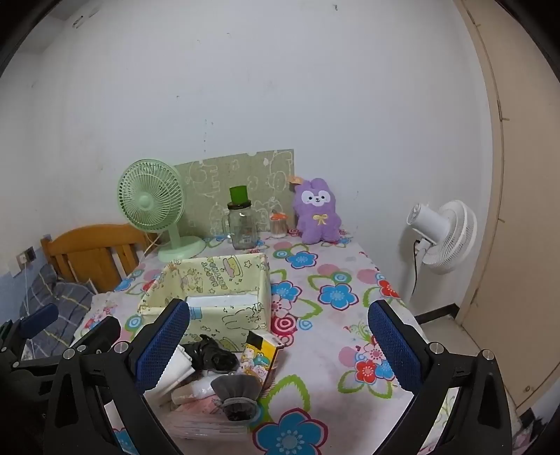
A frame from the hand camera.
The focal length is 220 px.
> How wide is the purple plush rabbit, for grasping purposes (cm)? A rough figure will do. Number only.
12
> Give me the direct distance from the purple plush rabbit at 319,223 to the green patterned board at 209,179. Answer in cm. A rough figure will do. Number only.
41
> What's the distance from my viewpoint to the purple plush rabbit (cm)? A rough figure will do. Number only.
62
